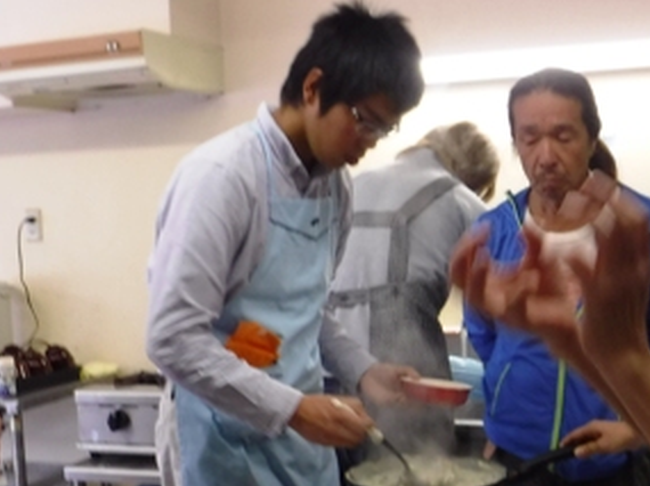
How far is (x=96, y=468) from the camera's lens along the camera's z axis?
3566 millimetres

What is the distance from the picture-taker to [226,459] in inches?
76.5

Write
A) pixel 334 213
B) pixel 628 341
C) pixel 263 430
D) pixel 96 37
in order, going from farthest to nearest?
pixel 96 37
pixel 334 213
pixel 263 430
pixel 628 341

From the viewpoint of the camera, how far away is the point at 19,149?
433 centimetres

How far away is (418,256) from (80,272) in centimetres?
181

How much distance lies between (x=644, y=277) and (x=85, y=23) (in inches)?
127

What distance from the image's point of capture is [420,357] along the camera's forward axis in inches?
115

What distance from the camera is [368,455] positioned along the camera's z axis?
2392 millimetres

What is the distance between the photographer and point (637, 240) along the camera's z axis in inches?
35.8

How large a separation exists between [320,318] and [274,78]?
197 cm

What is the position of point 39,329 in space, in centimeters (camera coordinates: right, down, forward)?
(-114, 35, 430)

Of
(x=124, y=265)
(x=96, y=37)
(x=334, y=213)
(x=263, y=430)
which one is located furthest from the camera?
(x=124, y=265)

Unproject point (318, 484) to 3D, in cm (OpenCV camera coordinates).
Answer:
(-1, 46, 205)

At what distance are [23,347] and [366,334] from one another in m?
1.90

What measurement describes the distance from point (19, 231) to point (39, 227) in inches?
4.2

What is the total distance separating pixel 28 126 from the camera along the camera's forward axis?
431 centimetres

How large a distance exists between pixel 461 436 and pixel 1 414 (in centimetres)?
121

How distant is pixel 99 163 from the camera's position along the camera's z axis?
165 inches

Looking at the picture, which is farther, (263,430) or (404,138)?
(404,138)

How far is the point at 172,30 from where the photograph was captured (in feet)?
12.4

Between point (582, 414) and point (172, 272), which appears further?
point (582, 414)

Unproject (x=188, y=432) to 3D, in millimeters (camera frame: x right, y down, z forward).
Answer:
(-251, 347, 1972)

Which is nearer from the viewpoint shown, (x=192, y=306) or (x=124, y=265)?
(x=192, y=306)
